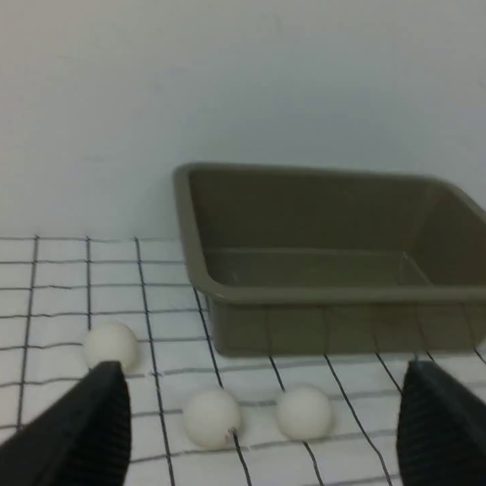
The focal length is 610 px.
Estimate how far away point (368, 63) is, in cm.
57.4
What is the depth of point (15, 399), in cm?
43.1
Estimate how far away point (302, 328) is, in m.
0.46
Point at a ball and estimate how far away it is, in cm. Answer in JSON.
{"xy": [303, 409], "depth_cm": 42.8}
